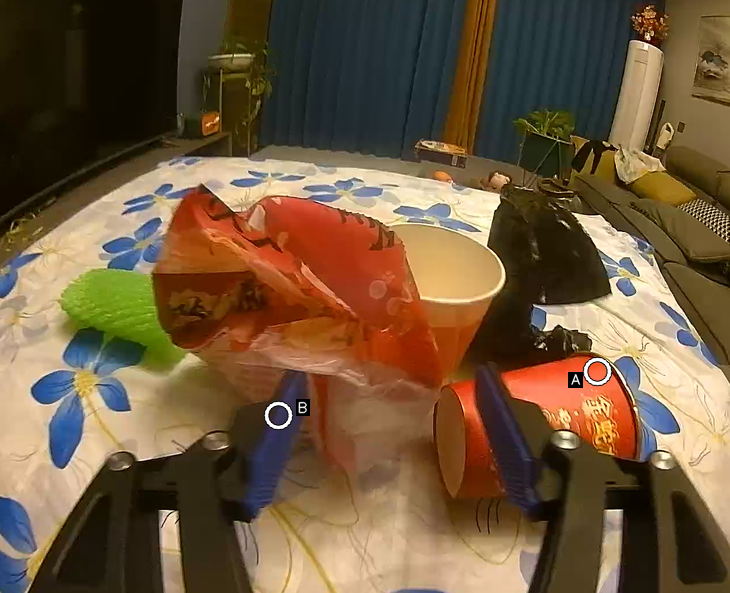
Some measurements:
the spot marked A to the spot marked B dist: 14.1 cm
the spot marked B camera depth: 8.8 cm
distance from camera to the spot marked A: 13.8 cm
